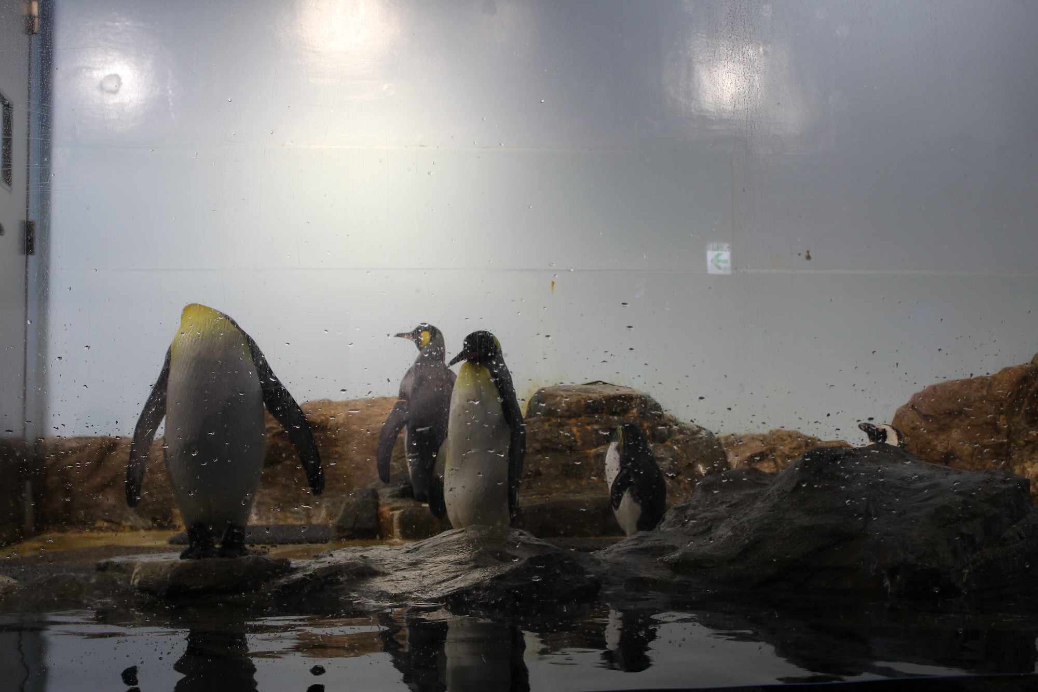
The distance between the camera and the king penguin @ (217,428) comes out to two hundred ninety-four centimetres.
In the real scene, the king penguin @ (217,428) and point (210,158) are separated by ninety-nine centimetres, point to point.
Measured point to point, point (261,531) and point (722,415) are one hundred seventy-five centimetres apart.
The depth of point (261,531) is three hundred one centimetres.
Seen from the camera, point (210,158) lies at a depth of three hundred fourteen centimetres.
